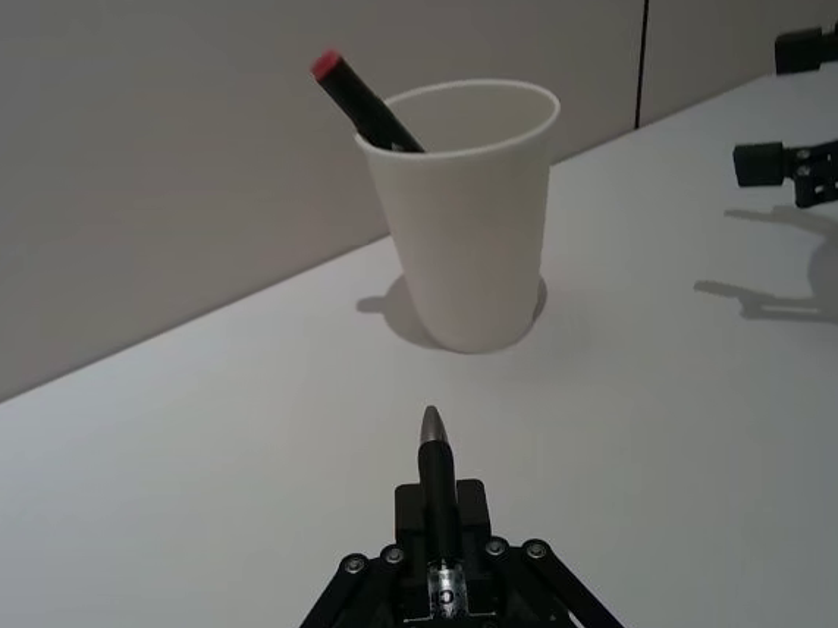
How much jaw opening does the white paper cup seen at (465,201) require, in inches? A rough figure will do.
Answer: Probably around 3 inches.
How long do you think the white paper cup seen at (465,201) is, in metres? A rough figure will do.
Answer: 0.12 metres end to end.
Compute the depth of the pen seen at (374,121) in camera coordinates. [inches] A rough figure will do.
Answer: 9 inches, roughly.
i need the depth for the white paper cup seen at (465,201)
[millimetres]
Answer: Its depth is about 224 millimetres.
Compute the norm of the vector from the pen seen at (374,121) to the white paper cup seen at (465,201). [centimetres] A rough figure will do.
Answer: Somewhere around 5 centimetres.
